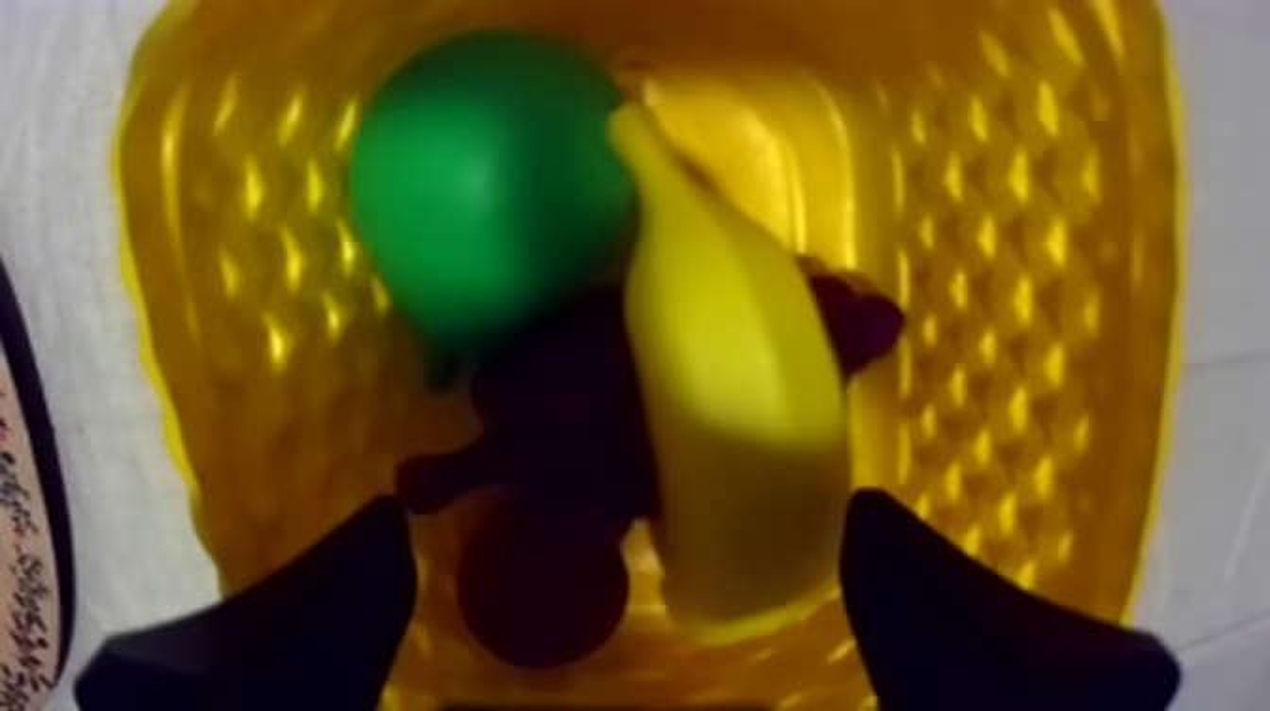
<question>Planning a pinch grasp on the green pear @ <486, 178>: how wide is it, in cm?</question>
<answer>5.9 cm</answer>
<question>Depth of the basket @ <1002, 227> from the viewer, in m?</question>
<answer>0.163 m</answer>
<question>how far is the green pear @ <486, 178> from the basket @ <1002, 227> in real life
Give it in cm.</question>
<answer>12.0 cm</answer>
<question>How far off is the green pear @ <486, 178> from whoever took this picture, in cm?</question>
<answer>12.9 cm</answer>
